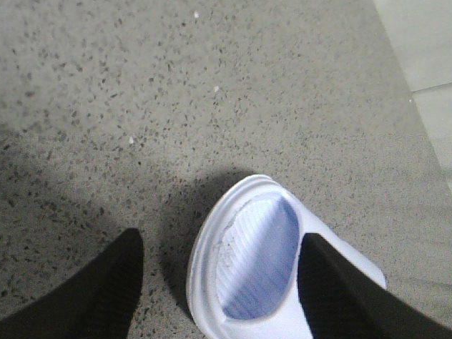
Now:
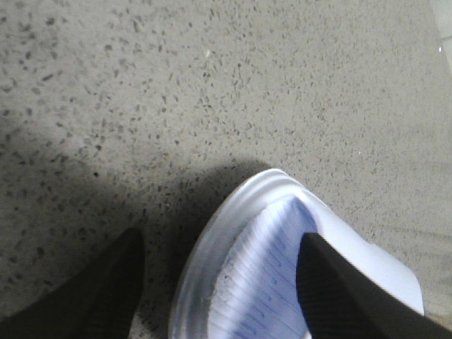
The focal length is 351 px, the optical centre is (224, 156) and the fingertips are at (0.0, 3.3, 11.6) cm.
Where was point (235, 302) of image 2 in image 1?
[235, 272]
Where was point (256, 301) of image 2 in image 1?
[252, 273]
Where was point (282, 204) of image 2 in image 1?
[270, 200]
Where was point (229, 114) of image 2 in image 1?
[231, 133]
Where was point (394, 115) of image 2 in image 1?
[369, 151]
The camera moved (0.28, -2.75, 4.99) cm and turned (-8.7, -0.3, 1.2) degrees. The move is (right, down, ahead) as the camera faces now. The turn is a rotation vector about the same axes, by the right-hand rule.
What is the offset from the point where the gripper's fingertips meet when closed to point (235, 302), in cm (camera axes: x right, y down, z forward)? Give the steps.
In image 1: (235, 272)
Lens distortion: small
Corrected for the turn = (235, 272) rotated by (8.7, 0.3, -1.2) degrees = (238, 215)
Shift in y = 215 - 302 = -87 px
Pixels from centre = 215 - 156 = 59 px
Depth = (focal length * move down - pixels from centre * move ahead) / shift = (351 * (-2.75) - 59 * 4.99) / (-87) = (-965.25 - 294.41) / (-87) = -1259.66 / (-87) = 14.5 cm
Right of the camera = (x - centre x) * depth / focal length = (235 - 224) * 14.5 / 351 = 0.5 cm
Down from the camera = (y - centre y) * depth / focal length = (302 - 156) * 14.5 / 351 = 6.0 cm
From the fingertips = (right, down, depth) - fingertips = (0.5, 6.0, 14.5) - (0.0, 3.3, 11.6) = (0.5, 2.7, 2.9) cm
Would closing now pinch that exact spot? no
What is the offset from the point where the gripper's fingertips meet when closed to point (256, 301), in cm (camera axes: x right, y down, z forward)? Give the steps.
In image 1: (252, 273)
Lens distortion: small
Corrected for the turn = (252, 273) rotated by (8.7, 0.3, -1.2) degrees = (255, 216)
Shift in y = 216 - 301 = -85 px
Pixels from centre = 216 - 156 = 60 px
Depth = (focal length * move down - pixels from centre * move ahead) / shift = (351 * (-2.75) - 60 * 4.99) / (-85) = (-965.25 - 299.4) / (-85) = -1264.65 / (-85) = 14.9 cm
Right of the camera = (x - centre x) * depth / focal length = (256 - 224) * 14.9 / 351 = 1.4 cm
Down from the camera = (y - centre y) * depth / focal length = (301 - 156) * 14.9 / 351 = 6.2 cm
From the fingertips = (right, down, depth) - fingertips = (1.4, 6.2, 14.9) - (0.0, 3.3, 11.6) = (1.4, 2.9, 3.3) cm
Would closing now pinch that exact spot? no
